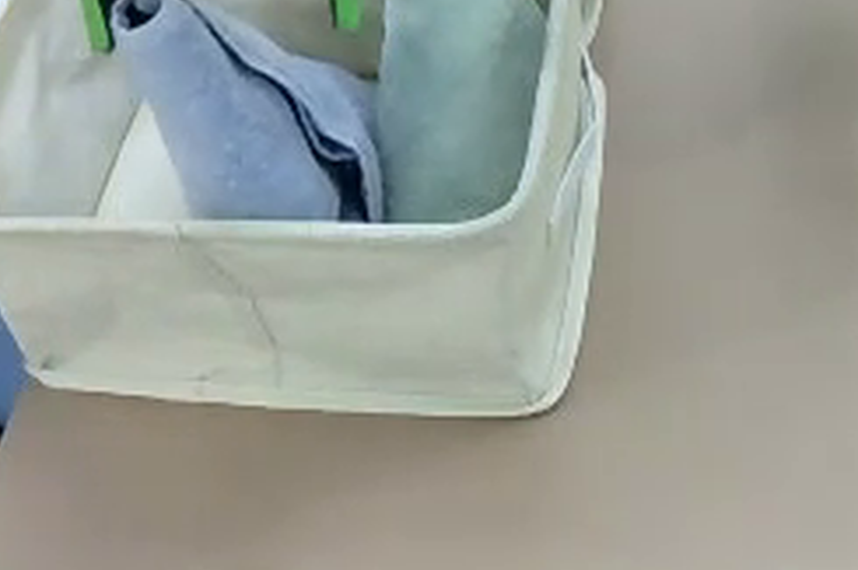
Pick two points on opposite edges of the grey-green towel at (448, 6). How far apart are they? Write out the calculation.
Physical size ≈ 6.5 cm
Opposite edges: (389, 2), (539, 13)
Size in pixels = √((539 − 389)² + (13 − 2)²) = 150 px
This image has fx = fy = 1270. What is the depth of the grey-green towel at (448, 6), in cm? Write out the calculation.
Distance from the camera = focal length × physical size / size in pixels = 1270 × 6.5 / 150 = 55.0 cm
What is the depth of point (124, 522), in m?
0.567
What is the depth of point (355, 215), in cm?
55.9
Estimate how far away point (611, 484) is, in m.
0.546
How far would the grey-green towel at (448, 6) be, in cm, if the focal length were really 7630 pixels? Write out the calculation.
Distance from the camera = focal length × physical size / size in pixels = 7630 × 6.5 / 150 = 330.6 cm
